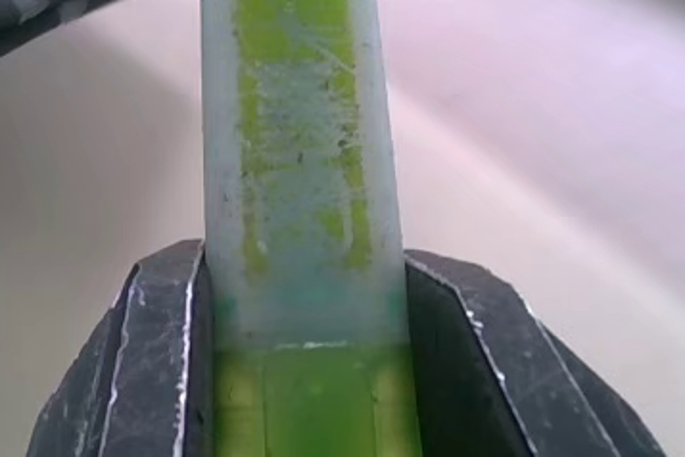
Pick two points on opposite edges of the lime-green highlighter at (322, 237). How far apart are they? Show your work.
Actual span: about 2.3 cm
Endpoints: (205, 241), (399, 236)
Span in the image = sqrt((399 - 205)^2 + (241 - 236)^2) = 194 px
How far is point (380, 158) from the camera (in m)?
0.092
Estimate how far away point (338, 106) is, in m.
0.094
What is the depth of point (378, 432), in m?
0.082
